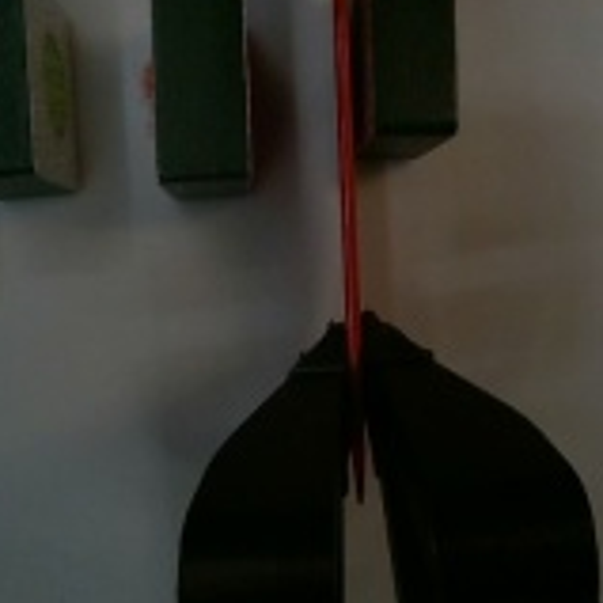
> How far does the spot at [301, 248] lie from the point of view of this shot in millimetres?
146 mm
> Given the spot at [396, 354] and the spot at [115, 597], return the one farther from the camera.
The spot at [115, 597]
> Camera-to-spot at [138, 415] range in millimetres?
146 mm
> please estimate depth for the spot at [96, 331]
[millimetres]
144 mm
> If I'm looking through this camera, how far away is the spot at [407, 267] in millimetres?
148 mm
